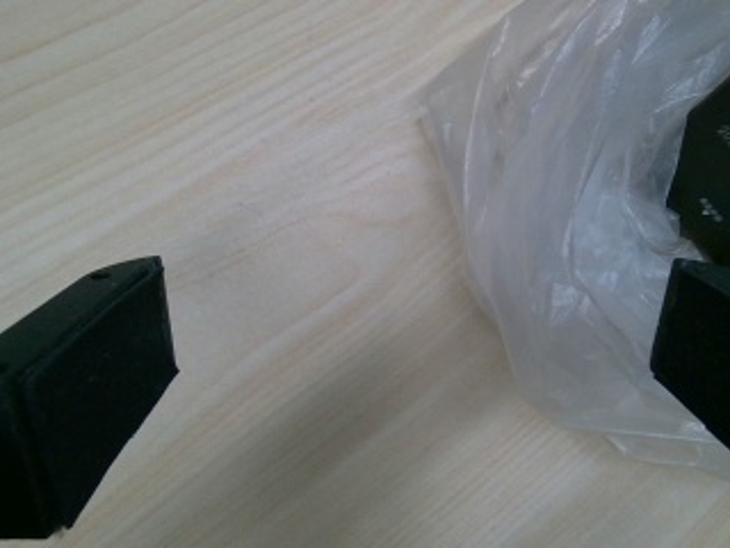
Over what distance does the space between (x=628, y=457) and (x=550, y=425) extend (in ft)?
0.09

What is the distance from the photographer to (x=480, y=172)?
170mm

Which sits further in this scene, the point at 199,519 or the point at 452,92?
the point at 452,92

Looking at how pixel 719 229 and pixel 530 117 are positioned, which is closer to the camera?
pixel 719 229

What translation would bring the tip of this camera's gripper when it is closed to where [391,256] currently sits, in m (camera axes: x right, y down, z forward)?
(-0.004, -0.008, 0.056)

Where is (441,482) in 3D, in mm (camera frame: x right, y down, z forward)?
(23, 64, 150)

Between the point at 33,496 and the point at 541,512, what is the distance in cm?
13.7

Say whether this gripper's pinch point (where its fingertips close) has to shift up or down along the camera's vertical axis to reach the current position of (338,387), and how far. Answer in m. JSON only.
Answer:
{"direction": "down", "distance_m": 0.033}

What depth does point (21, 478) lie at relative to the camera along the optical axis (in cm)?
6.1

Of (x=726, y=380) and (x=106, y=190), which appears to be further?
(x=106, y=190)

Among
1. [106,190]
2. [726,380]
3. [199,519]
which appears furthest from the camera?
[106,190]

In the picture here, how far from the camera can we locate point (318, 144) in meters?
0.18

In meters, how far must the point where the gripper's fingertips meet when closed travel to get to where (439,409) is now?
0.06

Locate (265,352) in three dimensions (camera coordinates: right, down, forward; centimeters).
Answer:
(-3.1, 2.5, 15.7)

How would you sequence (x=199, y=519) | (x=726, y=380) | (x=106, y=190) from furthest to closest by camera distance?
(x=106, y=190), (x=199, y=519), (x=726, y=380)

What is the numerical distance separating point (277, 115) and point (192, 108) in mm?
30

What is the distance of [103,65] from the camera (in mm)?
180

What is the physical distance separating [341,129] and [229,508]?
0.13 metres

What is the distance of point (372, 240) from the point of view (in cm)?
16.9

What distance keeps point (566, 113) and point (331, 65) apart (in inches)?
3.40

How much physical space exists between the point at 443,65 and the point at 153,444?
16.5cm

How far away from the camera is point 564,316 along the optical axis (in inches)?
5.84

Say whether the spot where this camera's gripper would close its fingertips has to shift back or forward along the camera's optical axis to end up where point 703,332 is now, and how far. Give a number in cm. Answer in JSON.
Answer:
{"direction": "back", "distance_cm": 3.1}

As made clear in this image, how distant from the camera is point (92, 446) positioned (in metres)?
0.07

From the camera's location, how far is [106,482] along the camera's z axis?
0.476 feet

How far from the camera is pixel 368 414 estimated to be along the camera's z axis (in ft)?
0.51

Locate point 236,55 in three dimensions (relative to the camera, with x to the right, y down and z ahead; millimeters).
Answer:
(-48, -81, 184)
